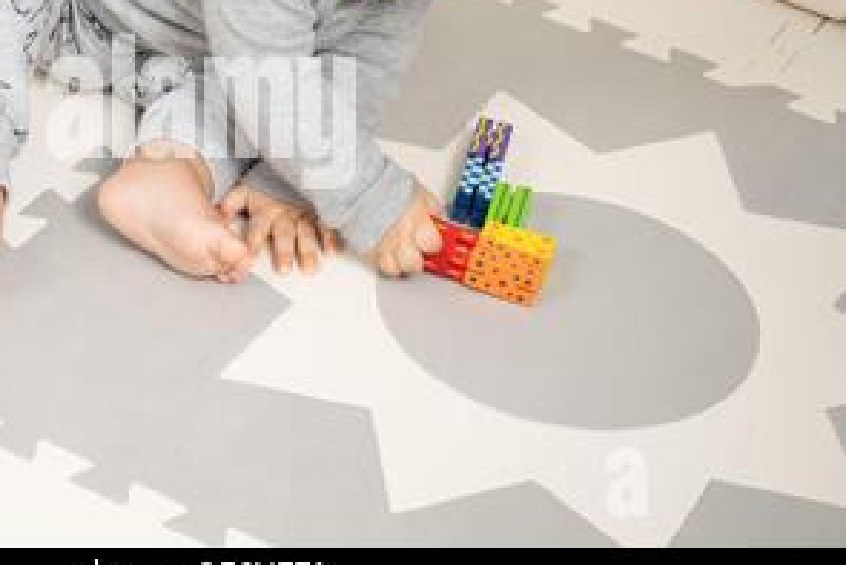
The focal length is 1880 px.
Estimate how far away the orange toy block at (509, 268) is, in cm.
109.5
